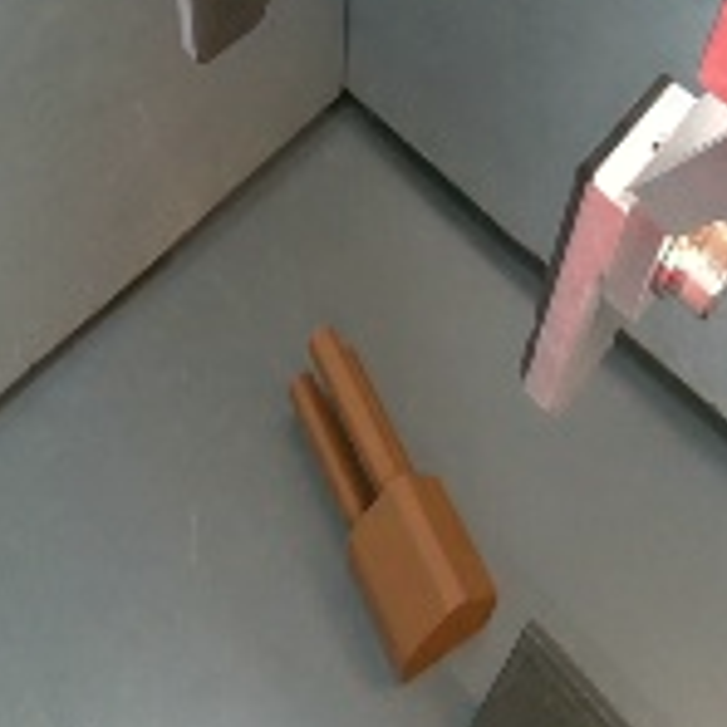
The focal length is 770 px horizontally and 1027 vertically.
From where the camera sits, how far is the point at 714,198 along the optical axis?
97 mm

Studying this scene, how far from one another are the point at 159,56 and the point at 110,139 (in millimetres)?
38

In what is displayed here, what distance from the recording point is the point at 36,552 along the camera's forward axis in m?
0.296

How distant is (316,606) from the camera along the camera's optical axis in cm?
29.2

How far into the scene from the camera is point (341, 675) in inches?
11.08

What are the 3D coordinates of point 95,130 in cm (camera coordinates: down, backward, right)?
(-7.7, -33.1, -11.8)

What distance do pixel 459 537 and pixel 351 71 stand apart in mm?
207

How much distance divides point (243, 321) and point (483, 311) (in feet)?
0.360

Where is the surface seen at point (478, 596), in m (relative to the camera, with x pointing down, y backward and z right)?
(0.059, -0.265, 0.039)

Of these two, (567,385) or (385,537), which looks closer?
(567,385)

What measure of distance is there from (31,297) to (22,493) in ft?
0.207

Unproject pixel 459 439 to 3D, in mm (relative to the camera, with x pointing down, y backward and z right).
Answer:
(24, -325, 40)

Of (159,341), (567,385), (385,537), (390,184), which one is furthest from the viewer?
(390,184)

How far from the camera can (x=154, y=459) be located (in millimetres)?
316

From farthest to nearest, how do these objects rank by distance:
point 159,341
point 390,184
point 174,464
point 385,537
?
point 390,184
point 159,341
point 174,464
point 385,537

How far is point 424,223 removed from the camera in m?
0.376

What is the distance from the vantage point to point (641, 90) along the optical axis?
1.094ft

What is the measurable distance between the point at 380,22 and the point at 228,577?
223mm

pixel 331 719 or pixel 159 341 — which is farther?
pixel 159 341

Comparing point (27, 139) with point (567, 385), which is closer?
point (567, 385)

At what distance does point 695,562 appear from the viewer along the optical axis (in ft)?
1.002

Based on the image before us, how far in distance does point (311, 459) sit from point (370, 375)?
0.040 metres

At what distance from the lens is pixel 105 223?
1.106ft
